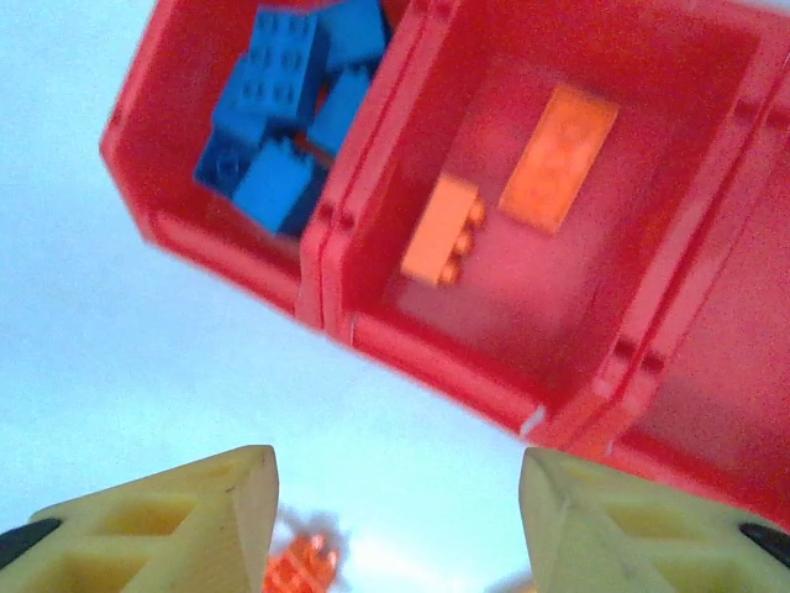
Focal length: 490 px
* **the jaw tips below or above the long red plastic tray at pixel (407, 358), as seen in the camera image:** below
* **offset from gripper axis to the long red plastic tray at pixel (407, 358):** 0.5 centimetres right, then 5.5 centimetres down
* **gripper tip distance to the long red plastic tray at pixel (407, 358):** 13.3 centimetres
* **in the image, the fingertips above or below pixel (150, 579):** above
